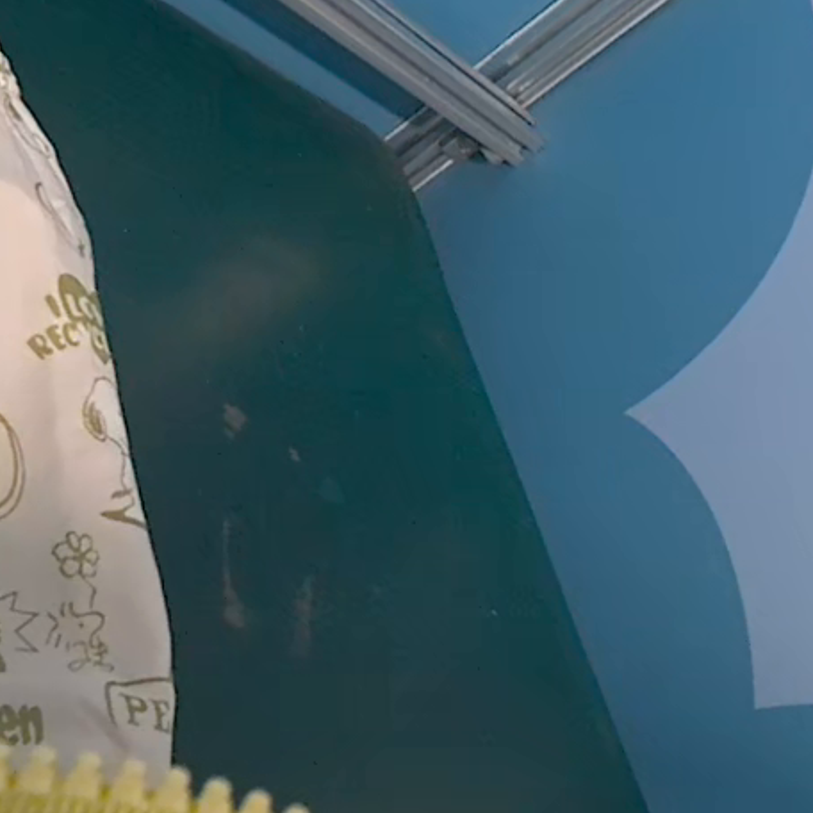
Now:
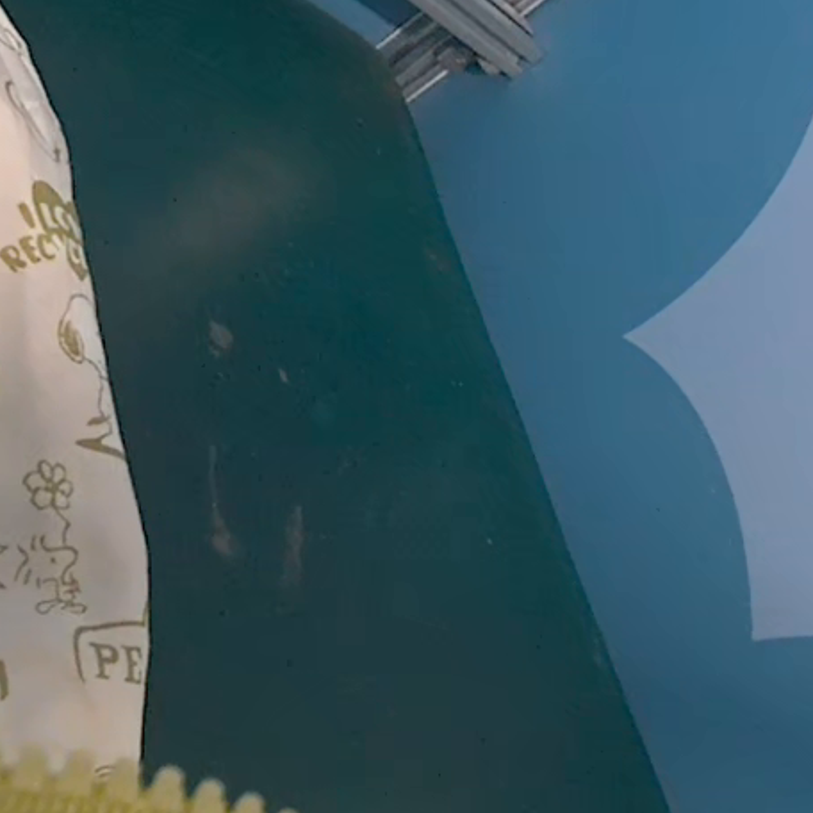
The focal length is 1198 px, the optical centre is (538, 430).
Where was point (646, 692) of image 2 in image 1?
[651, 762]
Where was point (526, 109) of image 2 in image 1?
[528, 194]
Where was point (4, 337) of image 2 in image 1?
[33, 419]
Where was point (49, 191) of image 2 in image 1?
[74, 283]
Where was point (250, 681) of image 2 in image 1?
[269, 739]
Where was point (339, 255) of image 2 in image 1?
[347, 338]
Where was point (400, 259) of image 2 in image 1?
[406, 340]
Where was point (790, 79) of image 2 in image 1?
[781, 163]
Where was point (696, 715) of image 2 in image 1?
[700, 785]
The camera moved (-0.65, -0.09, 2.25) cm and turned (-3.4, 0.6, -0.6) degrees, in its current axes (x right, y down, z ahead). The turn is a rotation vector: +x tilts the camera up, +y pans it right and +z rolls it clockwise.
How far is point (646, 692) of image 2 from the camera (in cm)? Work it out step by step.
Match in image 1: (651, 762)
Lens distortion: small, but non-square pixels can throw off triangulation
Depth by eye ~ 80.6 cm
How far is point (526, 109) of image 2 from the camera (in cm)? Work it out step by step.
Match in image 1: (528, 194)
Lens distortion: small, but non-square pixels can throw off triangulation
Depth by eye ~ 86.8 cm
